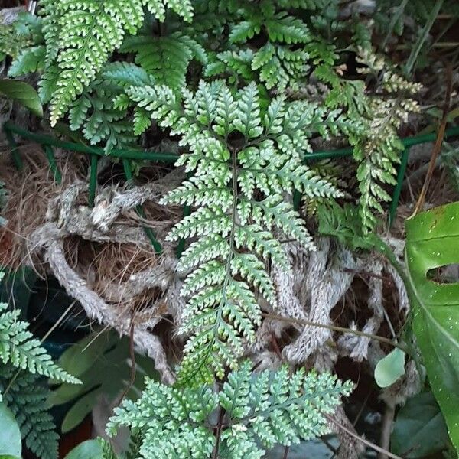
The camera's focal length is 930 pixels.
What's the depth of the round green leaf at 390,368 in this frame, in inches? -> 27.0
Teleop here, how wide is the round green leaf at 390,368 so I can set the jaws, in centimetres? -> 2.0
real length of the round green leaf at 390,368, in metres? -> 0.031
